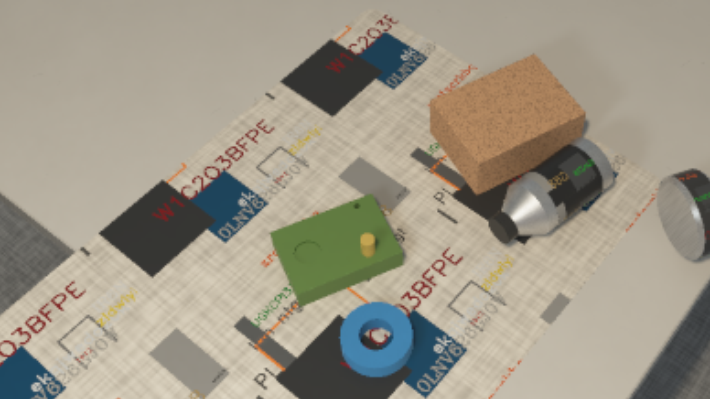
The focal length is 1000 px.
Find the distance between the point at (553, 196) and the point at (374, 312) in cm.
20.5
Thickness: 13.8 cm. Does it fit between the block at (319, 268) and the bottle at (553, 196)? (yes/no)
No.
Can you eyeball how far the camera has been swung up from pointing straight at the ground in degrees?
34
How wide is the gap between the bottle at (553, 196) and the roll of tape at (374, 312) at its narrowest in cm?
12.3
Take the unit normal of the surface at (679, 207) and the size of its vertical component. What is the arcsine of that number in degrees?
1
